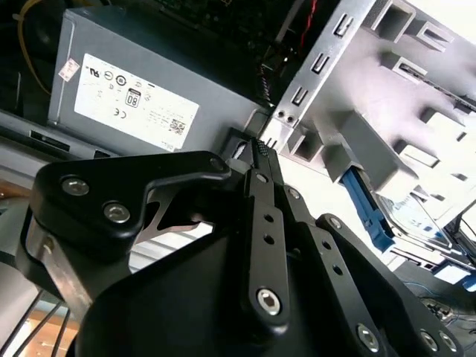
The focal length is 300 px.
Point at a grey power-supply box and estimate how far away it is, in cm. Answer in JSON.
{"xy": [144, 85], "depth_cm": 19.2}
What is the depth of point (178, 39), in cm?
23.9
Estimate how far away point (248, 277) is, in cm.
6.7
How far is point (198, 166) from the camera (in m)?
0.11
